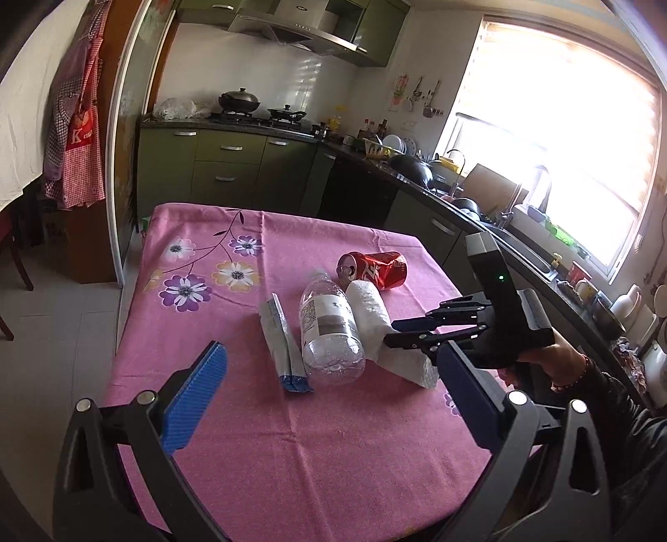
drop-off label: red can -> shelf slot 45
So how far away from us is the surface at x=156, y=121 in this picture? 105.5 cm
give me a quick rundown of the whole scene A kitchen with green cabinets, a stove under a range hood and a bright window over a cluttered counter. In front is a table with a pink floral cloth holding a clear bottle, a red can, a white roll-shaped item and a flat packet. A person's hand on the right holds a black gripper device over the table, and dark gripper jaws show at the bottom of the view.
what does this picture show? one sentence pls A kitchen table with a pink floral cloth and a few items on it, with a hand holding a black gripper device reaching in from the right.
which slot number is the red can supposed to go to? Shelf slot 45
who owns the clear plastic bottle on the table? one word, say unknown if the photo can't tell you Unknown
